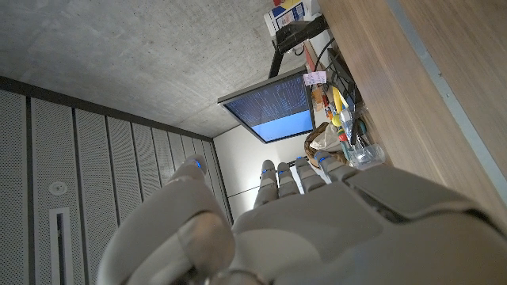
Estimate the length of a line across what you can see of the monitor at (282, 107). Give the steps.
Actual size ≈ 36.2 cm
Opposite edges: (240, 123), (310, 97)
Apparent size = √((310 − 240)² + (123 − 97)²) = 75 px
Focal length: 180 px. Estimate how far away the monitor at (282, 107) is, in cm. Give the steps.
Distance from the camera = focal length × actual size ÷ apparent size = 180 × 36.2 ÷ 75 = 86.9 cm
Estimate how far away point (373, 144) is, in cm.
62.2
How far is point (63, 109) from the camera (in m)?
1.162
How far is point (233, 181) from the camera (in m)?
2.514
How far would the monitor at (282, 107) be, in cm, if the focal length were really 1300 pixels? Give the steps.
Distance from the camera = focal length × actual size ÷ apparent size = 1300 × 36.2 ÷ 75 = 627.5 cm
